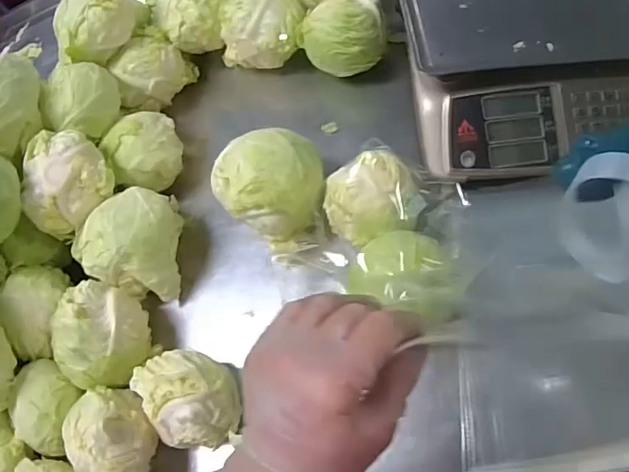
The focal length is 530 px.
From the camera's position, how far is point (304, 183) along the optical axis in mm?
584

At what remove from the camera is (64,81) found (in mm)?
620

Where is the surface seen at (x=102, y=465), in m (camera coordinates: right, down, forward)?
(-0.233, 0.234, 0.486)

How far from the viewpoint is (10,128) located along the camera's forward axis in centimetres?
58.9

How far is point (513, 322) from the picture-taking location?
54.4 cm

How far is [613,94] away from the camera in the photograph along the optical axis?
56.9 centimetres

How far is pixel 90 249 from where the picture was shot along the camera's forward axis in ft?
1.96

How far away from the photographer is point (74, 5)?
0.64m

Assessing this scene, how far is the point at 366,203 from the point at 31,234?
18.01 inches

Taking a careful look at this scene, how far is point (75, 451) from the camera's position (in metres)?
0.50

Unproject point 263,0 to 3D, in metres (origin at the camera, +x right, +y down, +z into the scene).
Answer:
(-0.079, -0.321, 0.672)

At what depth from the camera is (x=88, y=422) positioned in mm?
498

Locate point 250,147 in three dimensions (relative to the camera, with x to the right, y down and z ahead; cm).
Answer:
(-7.3, -9.8, 57.8)
